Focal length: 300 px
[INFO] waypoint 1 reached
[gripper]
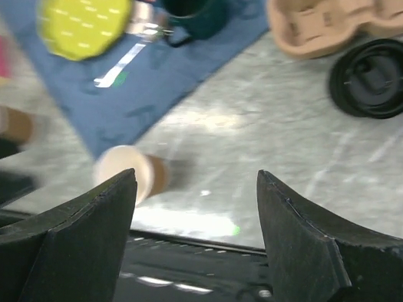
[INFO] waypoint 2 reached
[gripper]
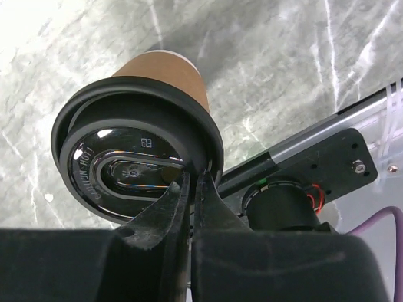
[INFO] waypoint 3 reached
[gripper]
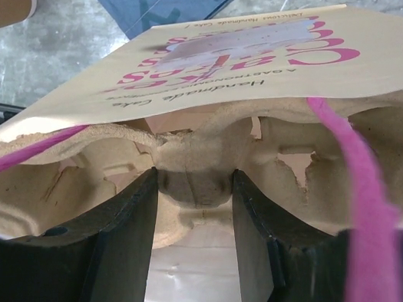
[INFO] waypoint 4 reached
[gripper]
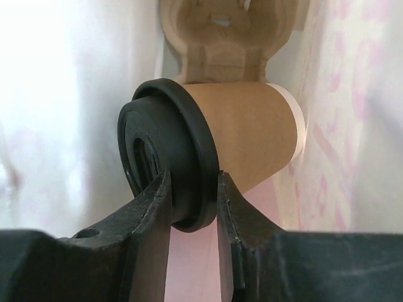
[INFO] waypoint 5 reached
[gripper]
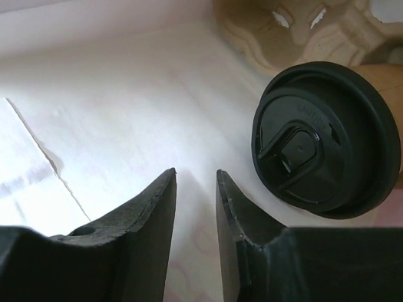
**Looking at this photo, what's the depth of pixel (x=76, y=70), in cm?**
19.0 centimeters

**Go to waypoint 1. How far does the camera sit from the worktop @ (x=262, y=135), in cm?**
45.4 centimeters

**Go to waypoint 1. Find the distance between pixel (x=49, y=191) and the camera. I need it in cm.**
57.1 centimeters

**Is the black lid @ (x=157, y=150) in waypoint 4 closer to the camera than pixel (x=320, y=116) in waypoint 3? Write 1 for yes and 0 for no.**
0

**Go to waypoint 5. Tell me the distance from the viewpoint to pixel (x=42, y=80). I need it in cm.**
17.9 centimeters

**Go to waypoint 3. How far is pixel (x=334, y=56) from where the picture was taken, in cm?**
13.2 centimeters

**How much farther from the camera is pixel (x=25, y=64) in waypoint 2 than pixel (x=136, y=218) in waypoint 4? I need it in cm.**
14.0 centimeters

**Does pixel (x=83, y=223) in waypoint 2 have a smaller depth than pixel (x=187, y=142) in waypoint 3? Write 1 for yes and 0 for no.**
0

